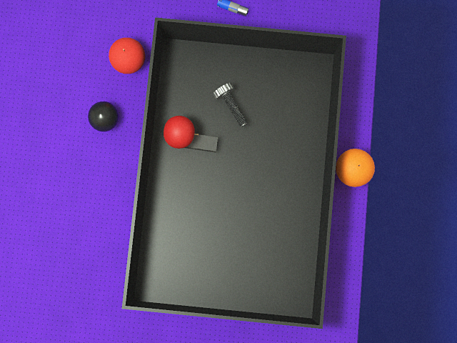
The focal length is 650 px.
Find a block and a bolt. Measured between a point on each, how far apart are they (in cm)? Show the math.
Block: at (204, 143), depth ≈ 141.3 cm
Bolt: at (230, 103), depth ≈ 141.4 cm
Gap across the image ≈ 10.5 cm
Depth gap = 141.4 - 141.3 = 0.1 cm
Distance = √(gap across the image² + depth gap²) = √(10.5² + 0.1²) = 10.5 cm
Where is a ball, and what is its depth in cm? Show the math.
Position in the image: (103, 116)
Edges: (88, 116), (118, 116)
Size in pixels = 118 - 88 = 30 px
Real size ≈ 6.5 cm
Distance from the camera = focal length · real size / size in pixels = 650 · 6.5 / 30 = 140.8 cm
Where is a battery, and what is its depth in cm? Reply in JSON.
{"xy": [233, 7], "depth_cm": 145.1}
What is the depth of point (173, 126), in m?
1.348
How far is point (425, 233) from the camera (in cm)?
228.8
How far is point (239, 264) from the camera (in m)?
1.406
